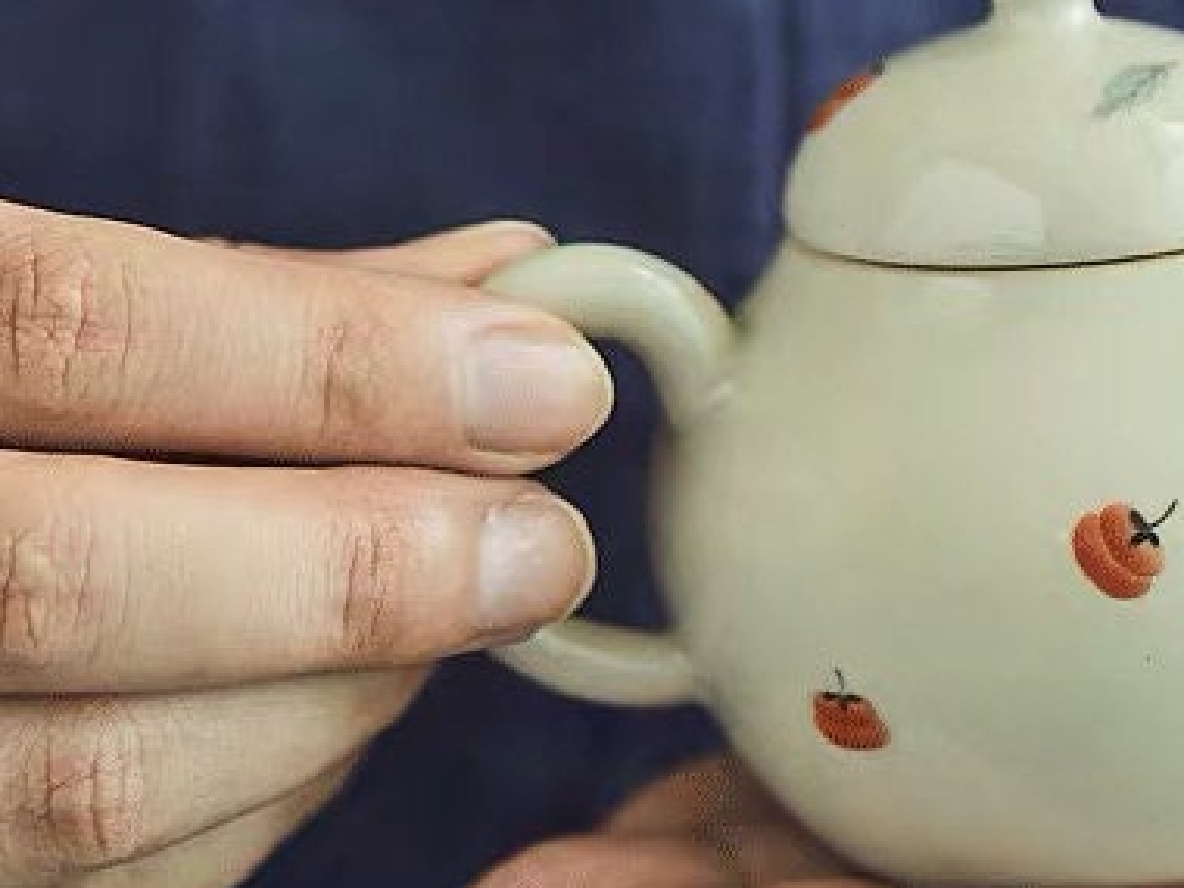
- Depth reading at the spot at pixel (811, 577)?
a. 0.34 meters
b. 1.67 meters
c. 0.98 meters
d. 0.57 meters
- a
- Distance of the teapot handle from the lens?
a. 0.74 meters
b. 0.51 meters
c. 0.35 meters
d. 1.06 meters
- c
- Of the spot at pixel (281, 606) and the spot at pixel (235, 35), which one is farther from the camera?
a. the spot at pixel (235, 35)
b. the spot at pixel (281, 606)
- a
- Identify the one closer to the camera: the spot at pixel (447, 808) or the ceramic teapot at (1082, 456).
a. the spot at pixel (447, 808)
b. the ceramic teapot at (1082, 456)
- b
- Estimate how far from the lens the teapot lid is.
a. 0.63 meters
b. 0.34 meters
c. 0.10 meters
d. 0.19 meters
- b
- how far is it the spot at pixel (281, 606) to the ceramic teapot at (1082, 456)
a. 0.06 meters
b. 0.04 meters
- a
